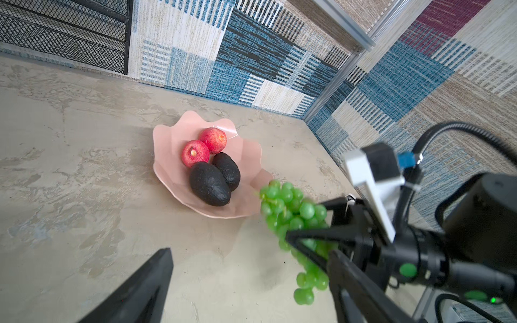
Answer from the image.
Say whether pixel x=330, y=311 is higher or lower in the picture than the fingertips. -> lower
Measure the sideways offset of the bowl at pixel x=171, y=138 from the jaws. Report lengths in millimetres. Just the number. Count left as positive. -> +153
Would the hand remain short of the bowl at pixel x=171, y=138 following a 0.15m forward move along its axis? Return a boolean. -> true
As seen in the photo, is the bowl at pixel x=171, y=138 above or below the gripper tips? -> above
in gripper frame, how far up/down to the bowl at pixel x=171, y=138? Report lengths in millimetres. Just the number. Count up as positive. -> -48
